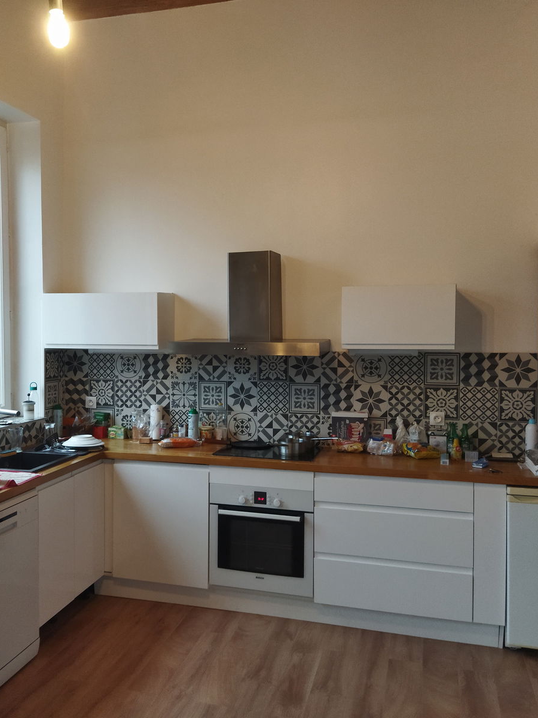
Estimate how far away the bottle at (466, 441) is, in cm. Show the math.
Endpoints: (465, 423), (463, 459)
Actual size ≈ 19.9 cm
Size in pixels = √((465 - 463)² + (459 - 423)²) = 36 px
Focal length ≈ 750 px
Depth = focal length · actual size / size in pixels = 750 · 19.9 / 36 = 414.6 cm
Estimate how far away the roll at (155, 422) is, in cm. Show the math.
Endpoints: (156, 404), (156, 440)
Actual size ≈ 23.6 cm
Size in pixels = 440 - 404 = 36 px
Depth = focal length · actual size / size in pixels = 750 · 23.6 / 36 = 491.7 cm
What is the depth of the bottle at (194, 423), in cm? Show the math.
Endpoints: (193, 407), (193, 439)
Actual size ≈ 20.5 cm
Size in pixels = 439 - 407 = 32 px
Depth = focal length · actual size / size in pixels = 750 · 20.5 / 32 = 480.5 cm
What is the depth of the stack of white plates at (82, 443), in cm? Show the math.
Endpoints: (62, 442), (104, 444)
Actual size ≈ 25.7 cm
Size in pixels = √((104 - 62)² + (444 - 442)²) = 42 px
Depth = focal length · actual size / size in pixels = 750 · 25.7 / 42 = 458.9 cm
